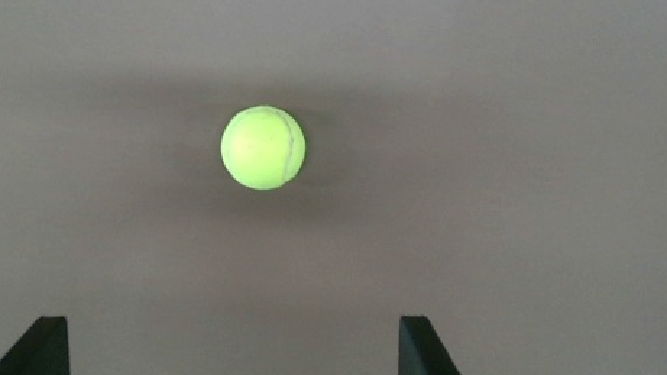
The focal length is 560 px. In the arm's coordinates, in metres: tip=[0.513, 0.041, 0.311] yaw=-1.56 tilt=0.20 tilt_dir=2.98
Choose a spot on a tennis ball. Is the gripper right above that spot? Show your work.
Tennis ball: pixel (261, 142)
Going straight down, the gripper lands at: (270, 82)
Gap right in the image ≈ -0.006 m
Gap up in the image ≈ -0.032 m
Image right, in the arm's axes = (cos(yaw), sin(yaw)) = (cos(-1.56), sin(-1.56)) = (0.011, -1.000)
Image up, in the arm's axes = (-sin(yaw), cos(yaw)) = (1.000, 0.011)
Move = gap right * image right + gap up * image up = -0.006 * (0.011, -1.000) + (-0.032) * (1.000, 0.011) = (-0.032, 0.006) m
Goal = tip + move = (0.513, 0.041) + (-0.032, 0.006) = (0.481, 0.047) m
Length of the move = sqrt((-0.032)^2 + 0.006^2) = 0.033 m
Lined up (within 0.02 m)? 0.033 >= 0.02, so no
